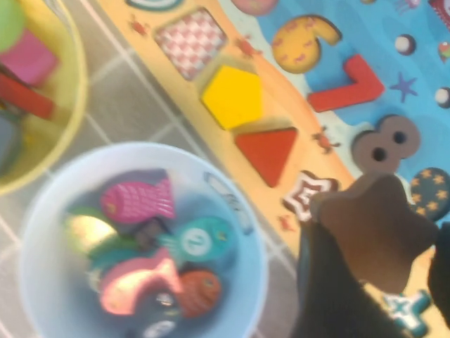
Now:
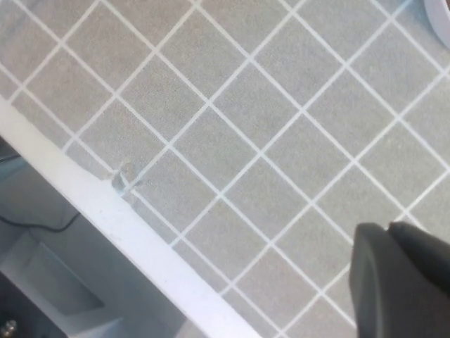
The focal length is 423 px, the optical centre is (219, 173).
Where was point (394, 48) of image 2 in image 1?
out of view
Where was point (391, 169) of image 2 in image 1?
out of view
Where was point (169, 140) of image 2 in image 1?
out of view
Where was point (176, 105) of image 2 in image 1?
out of view
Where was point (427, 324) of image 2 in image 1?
on the gripper
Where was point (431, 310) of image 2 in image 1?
on the gripper
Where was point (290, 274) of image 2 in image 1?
out of view
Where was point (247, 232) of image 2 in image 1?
out of view
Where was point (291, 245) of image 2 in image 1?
out of view
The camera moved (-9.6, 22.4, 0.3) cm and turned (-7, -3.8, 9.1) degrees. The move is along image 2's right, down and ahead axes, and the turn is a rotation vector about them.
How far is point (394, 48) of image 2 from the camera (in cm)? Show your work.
Same point in image 1: out of view, so can't triangulate
Depth ≈ 26.8 cm
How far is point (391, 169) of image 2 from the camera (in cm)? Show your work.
Same point in image 1: out of view, so can't triangulate
Depth ≈ 27.3 cm
